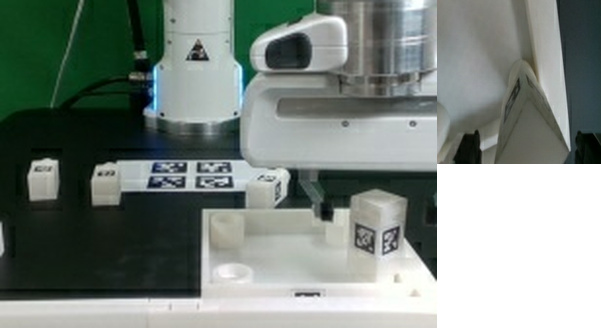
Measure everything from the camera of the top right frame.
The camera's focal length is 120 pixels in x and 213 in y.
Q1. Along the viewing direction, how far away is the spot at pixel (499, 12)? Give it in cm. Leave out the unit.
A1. 13

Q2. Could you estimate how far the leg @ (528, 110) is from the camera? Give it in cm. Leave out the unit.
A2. 6

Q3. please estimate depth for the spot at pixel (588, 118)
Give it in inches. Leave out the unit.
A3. 7

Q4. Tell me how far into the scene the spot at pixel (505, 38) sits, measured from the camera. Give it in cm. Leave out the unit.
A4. 14

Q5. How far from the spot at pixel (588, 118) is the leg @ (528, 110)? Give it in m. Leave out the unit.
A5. 0.14

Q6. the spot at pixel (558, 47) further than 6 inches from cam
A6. no

